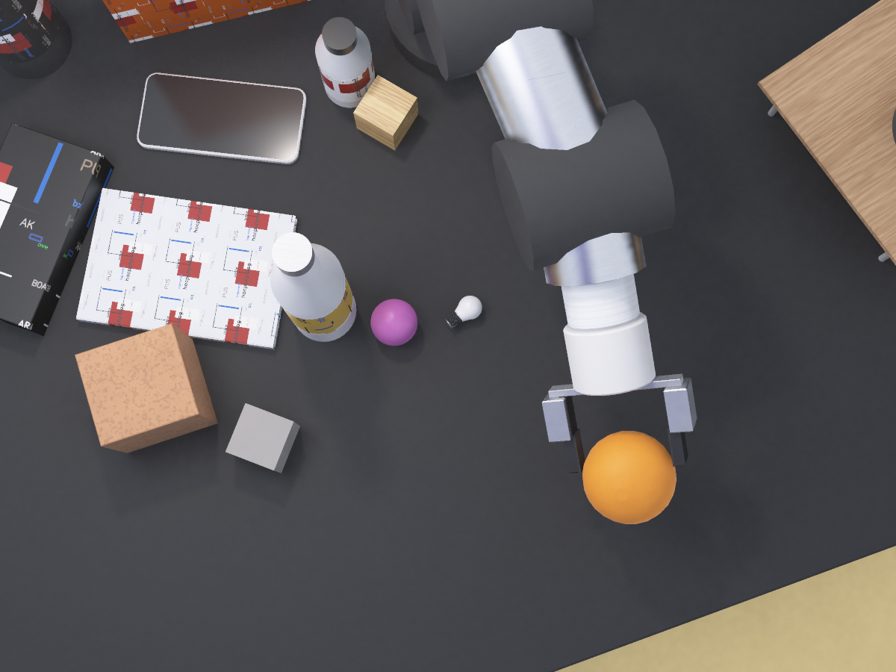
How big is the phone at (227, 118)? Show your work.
Real size ≈ 15.5 cm
Endpoints: (141, 109), (303, 127)
Apparent size = √((303 − 141)² + (127 − 109)²) = 163 px
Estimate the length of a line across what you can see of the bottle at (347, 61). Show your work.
Real size ≈ 4.8 cm
Endpoints: (319, 67), (371, 57)
Apparent size = √((371 − 319)² + (67 − 57)²) = 53 px
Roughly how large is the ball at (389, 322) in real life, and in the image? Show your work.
Real size ≈ 4.2 cm
Endpoints: (370, 322), (417, 322)
Apparent size = 417 − 370 = 47 px
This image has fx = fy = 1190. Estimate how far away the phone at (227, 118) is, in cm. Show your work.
Distance = focal length × real size / apparent size = 1190 × 15.5 / 163 = 113.2 cm
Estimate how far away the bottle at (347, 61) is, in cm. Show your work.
Distance = focal length × real size / apparent size = 1190 × 4.8 / 53 = 107.8 cm
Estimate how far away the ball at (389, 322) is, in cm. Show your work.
Distance = focal length × real size / apparent size = 1190 × 4.2 / 47 = 106.3 cm
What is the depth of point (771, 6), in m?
1.163
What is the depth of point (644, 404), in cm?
109.9
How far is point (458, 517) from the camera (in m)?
1.082
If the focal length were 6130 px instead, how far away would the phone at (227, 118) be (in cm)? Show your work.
Distance = focal length × real size / apparent size = 6130 × 15.5 / 163 = 582.9 cm
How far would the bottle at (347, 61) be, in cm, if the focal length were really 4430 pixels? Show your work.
Distance = focal length × real size / apparent size = 4430 × 4.8 / 53 = 401.2 cm
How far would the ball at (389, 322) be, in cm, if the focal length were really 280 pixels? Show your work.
Distance = focal length × real size / apparent size = 280 × 4.2 / 47 = 25.0 cm
